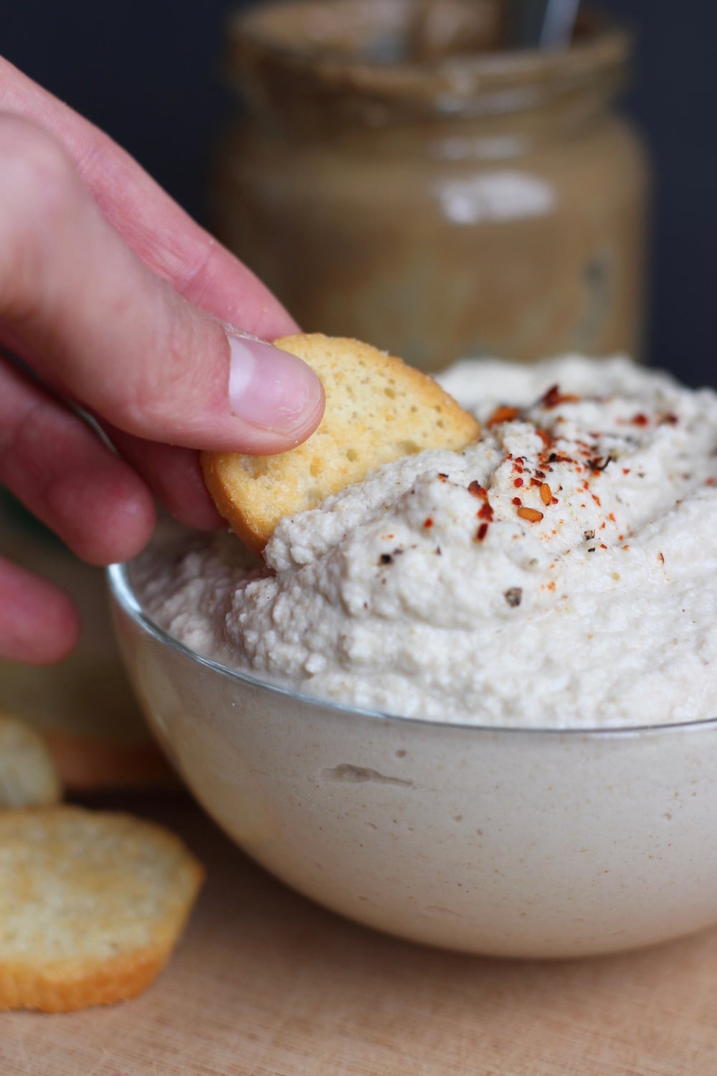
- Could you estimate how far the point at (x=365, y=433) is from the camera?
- roughly 11.2 in
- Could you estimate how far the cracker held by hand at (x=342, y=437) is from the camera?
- roughly 11.1 in
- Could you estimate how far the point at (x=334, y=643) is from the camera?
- roughly 10.2 in
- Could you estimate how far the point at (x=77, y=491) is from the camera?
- roughly 12.0 in
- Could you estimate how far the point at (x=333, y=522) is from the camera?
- roughly 10.5 in
